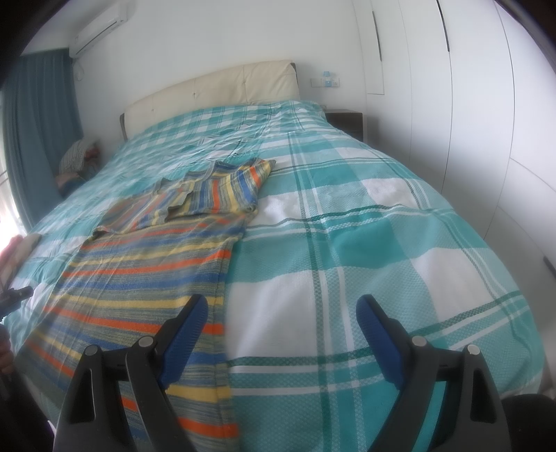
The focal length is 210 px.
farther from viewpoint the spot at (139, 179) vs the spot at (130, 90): the spot at (130, 90)
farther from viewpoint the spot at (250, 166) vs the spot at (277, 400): the spot at (250, 166)
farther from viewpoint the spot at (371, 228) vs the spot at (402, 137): the spot at (402, 137)
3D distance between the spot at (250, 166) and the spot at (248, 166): 0.7 centimeters
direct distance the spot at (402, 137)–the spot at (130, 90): 233.5 centimeters
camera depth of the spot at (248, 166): 40.6 centimeters
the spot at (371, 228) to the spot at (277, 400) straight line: 18.9 centimeters
